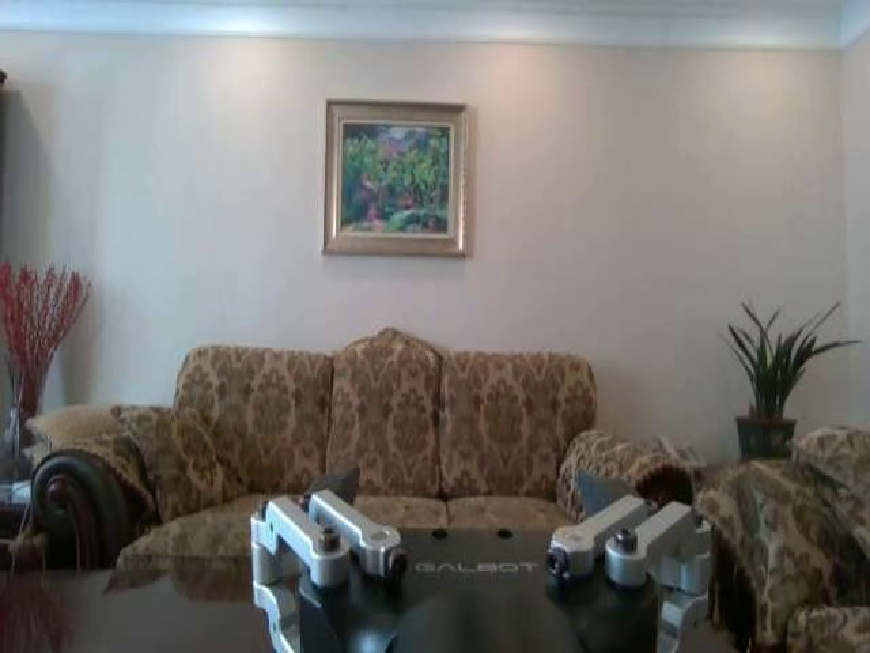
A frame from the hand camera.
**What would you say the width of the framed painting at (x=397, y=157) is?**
around 30.4 inches

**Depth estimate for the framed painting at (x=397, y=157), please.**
around 96.7 inches

